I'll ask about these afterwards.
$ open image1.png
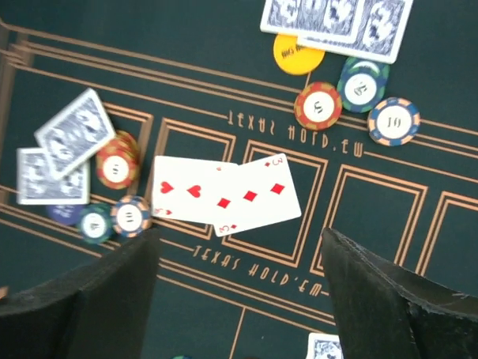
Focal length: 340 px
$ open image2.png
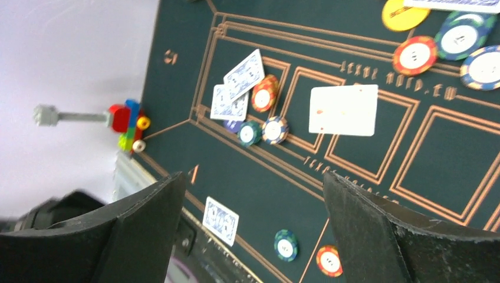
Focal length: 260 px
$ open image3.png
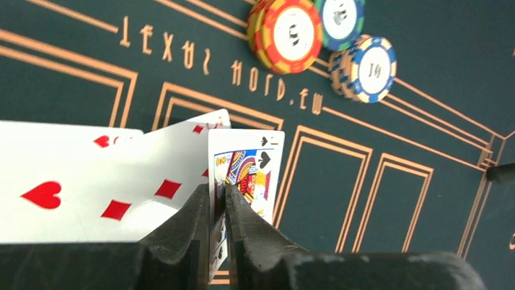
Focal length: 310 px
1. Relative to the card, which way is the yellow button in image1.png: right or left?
right
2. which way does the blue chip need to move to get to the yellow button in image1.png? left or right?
right
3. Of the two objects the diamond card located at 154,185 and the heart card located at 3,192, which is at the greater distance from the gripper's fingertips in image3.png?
the heart card
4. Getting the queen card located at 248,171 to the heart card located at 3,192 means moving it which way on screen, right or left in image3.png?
left
